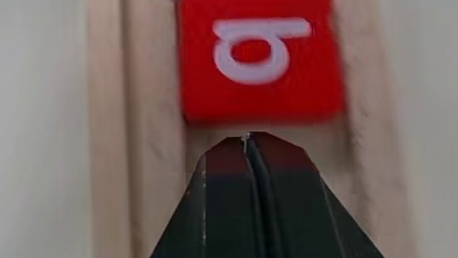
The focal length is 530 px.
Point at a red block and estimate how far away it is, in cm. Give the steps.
Position in the image: (259, 45)
Endpoints: (180, 49), (335, 44)
Apparent span = √((335 - 180)² + (49 - 44)²) = 155 px
Physical span ≈ 3.0 cm
Depth = focal length × physical span / apparent span = 530 × 3.0 / 155 = 10.3 cm
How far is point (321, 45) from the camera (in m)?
0.102
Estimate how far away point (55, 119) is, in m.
0.116
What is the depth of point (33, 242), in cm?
10.8
